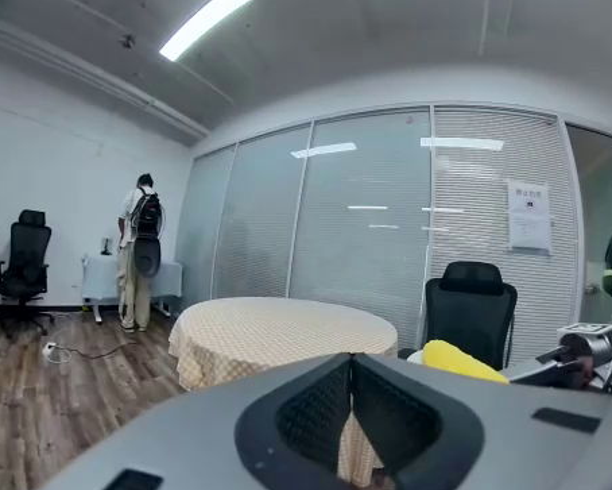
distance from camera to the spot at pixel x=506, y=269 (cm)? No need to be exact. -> ~93 centimetres
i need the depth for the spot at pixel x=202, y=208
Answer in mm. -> ~2637 millimetres
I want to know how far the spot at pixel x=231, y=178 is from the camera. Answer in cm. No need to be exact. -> ~241 centimetres
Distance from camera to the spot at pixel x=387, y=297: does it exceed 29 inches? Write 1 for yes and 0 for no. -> 1
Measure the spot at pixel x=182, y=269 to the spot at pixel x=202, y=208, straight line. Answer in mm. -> ~887 millimetres
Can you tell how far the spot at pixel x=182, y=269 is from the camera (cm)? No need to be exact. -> ~272 centimetres
